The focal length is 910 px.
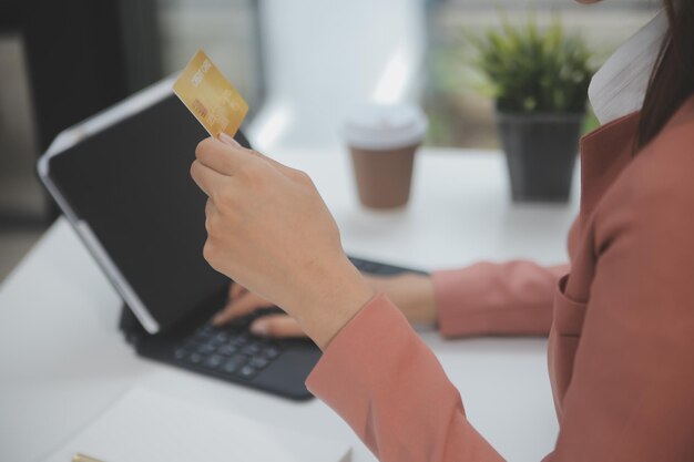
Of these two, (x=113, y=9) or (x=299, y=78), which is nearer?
(x=113, y=9)

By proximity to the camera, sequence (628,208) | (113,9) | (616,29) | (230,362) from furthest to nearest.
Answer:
(616,29), (113,9), (230,362), (628,208)

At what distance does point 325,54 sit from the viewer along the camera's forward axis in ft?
8.86

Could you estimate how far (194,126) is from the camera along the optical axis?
981mm

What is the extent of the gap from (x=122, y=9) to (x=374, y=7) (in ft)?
2.84

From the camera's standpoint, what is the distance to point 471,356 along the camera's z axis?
93cm

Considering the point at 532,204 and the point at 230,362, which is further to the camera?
the point at 532,204

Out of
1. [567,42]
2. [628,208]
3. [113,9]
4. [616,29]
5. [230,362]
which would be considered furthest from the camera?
[616,29]

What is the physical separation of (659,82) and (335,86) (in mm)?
2192

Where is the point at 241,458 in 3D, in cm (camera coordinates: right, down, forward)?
(-9, 19, 76)

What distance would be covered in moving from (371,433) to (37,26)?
5.78 ft

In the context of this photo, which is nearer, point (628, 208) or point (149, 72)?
point (628, 208)

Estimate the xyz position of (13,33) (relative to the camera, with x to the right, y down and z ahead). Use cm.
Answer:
(-83, -49, 227)

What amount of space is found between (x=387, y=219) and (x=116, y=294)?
1.29 feet

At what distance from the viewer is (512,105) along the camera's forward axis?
49.4 inches

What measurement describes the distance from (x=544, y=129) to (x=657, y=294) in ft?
2.41

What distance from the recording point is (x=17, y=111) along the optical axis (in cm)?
241

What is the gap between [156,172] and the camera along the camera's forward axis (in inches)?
37.4

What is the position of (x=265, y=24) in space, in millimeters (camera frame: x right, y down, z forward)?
(-229, -581, 2549)

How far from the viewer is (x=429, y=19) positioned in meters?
2.87

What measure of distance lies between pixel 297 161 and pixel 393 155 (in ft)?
0.81

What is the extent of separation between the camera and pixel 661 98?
1.92 feet

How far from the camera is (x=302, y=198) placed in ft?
2.16
